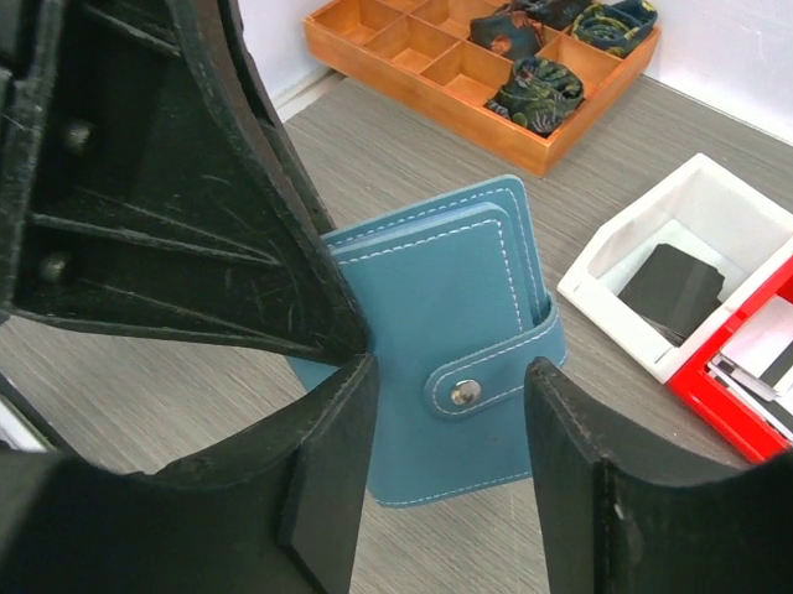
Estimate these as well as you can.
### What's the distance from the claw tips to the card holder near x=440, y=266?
approx. 2.8 cm

